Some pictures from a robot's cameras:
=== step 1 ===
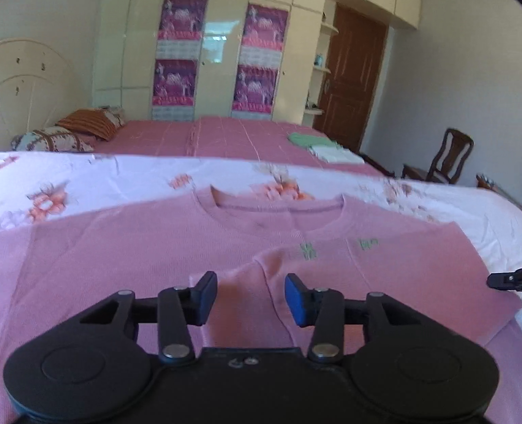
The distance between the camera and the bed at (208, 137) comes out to 127.8 cm.
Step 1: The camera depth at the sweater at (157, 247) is 19.1 cm.
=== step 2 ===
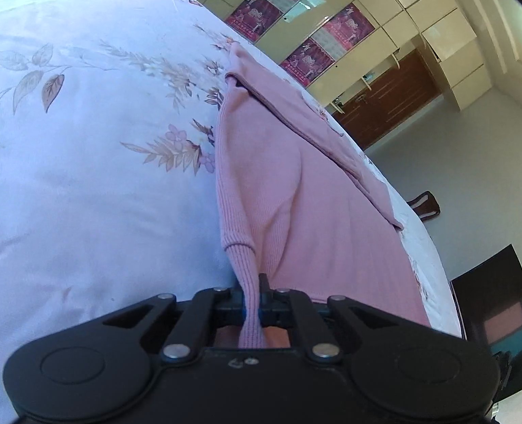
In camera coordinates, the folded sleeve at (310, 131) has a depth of 40.6 cm.
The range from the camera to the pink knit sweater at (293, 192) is 23.9 cm.
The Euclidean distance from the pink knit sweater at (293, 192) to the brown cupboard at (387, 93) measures 346.9 cm.
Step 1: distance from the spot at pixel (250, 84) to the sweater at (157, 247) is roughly 224.7 cm
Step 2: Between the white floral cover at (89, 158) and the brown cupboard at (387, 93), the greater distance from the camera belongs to the brown cupboard.
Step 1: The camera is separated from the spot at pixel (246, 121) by 171.0 cm.
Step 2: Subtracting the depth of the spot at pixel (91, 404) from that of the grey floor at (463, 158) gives 217.9 cm.
